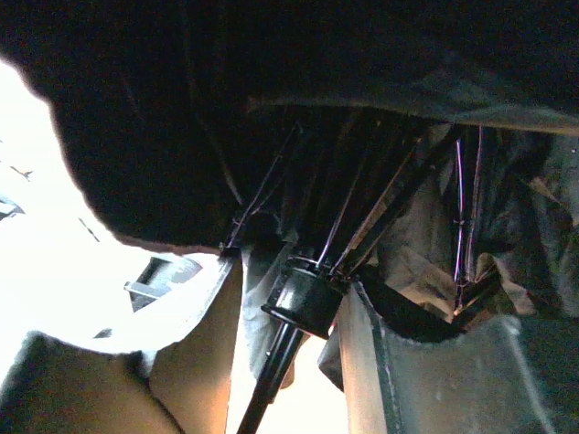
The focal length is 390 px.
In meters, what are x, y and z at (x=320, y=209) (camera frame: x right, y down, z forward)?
(0.010, -0.002, 0.120)

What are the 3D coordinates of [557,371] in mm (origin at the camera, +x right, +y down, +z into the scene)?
(23, 13, 34)

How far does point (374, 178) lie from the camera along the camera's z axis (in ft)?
0.392

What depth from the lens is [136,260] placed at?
0.458 m

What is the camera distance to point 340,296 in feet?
0.384

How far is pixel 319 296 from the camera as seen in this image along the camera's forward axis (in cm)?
11.5

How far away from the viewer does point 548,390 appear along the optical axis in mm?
33

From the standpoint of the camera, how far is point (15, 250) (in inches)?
17.88

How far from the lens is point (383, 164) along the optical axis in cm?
12.0

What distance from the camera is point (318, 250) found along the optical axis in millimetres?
119

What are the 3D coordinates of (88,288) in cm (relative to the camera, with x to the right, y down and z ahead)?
(-23.4, 8.3, 45.4)

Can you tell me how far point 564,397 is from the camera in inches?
1.31
